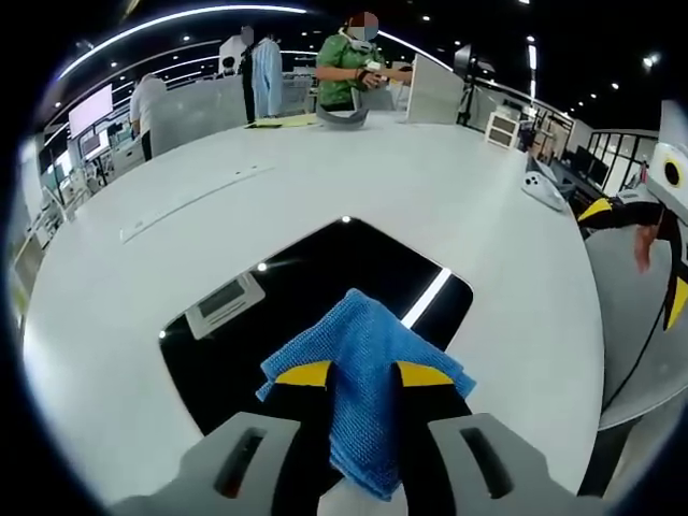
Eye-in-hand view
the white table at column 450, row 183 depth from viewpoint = 0.380 m
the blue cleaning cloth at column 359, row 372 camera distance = 0.114 m
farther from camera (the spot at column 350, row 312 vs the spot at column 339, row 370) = the spot at column 350, row 312
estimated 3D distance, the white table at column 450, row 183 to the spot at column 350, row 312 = 0.350 m
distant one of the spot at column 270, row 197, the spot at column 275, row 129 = the spot at column 275, row 129
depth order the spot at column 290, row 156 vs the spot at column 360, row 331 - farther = the spot at column 290, row 156
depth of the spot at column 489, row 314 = 0.176 m
